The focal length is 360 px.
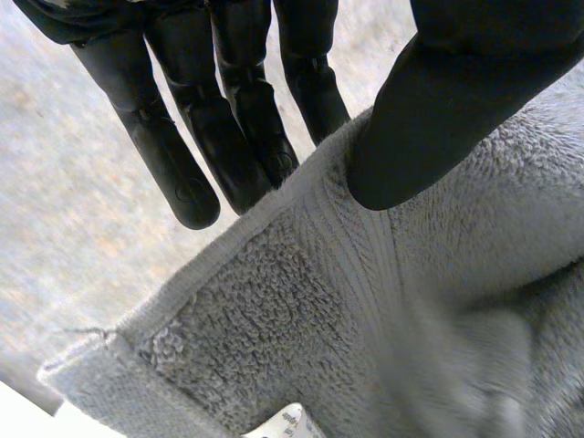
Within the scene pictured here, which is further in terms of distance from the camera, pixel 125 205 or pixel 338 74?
pixel 338 74

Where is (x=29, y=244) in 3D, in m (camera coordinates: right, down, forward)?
(-0.420, 0.035, 0.566)

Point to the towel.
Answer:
(365, 302)

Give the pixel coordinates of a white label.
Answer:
[284,422]

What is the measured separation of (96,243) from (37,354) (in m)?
0.20

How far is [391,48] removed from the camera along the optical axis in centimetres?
80.7

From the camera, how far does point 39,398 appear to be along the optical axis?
1.953ft

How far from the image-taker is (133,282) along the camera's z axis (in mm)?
637

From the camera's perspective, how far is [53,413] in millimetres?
602

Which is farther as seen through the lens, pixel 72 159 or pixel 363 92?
pixel 363 92

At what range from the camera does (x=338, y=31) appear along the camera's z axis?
0.75 m

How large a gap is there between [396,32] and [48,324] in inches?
35.66

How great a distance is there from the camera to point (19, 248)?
1.842ft

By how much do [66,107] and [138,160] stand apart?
131 millimetres

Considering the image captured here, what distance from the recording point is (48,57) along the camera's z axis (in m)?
0.55

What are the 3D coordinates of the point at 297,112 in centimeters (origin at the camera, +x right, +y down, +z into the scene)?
(0.8, -22.3, 73.0)

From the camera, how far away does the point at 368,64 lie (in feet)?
2.58

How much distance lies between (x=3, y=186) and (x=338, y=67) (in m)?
0.64
